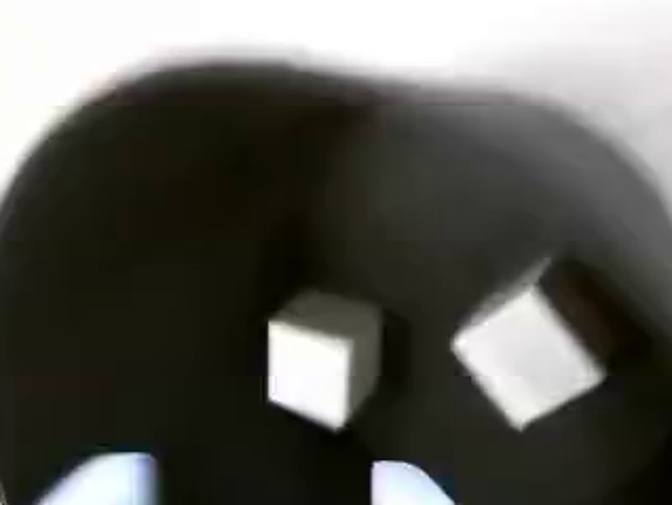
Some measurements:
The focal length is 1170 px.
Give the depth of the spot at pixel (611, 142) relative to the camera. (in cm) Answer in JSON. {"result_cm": 20.9}
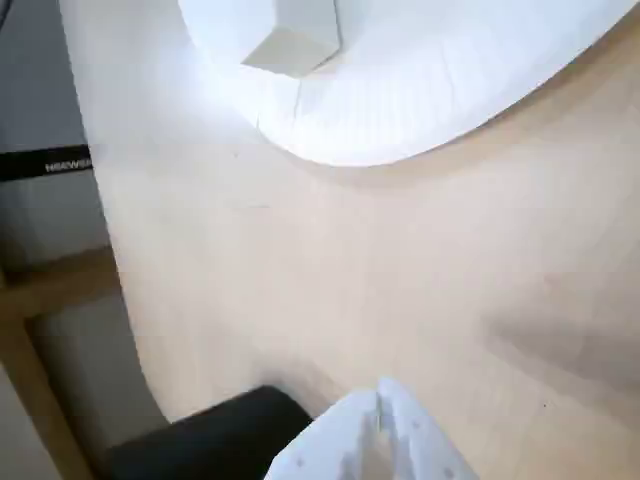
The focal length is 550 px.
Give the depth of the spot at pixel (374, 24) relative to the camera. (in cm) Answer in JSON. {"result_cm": 15.5}
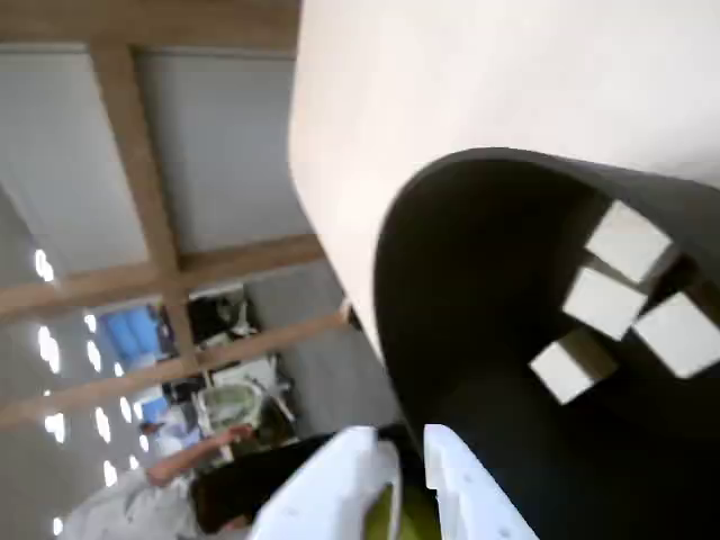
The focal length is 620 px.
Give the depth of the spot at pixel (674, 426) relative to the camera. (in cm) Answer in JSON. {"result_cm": 21.3}
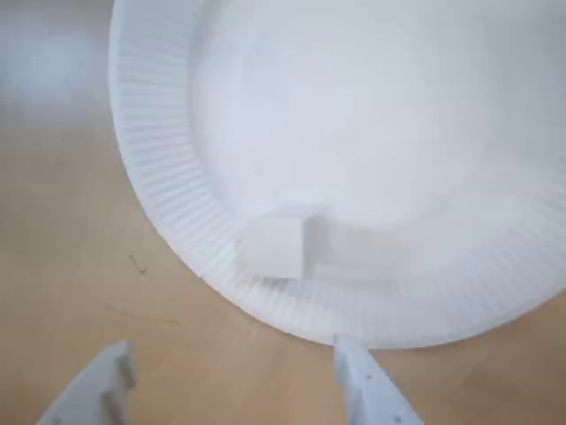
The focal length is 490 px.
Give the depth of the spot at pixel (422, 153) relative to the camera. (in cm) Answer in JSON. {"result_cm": 15.5}
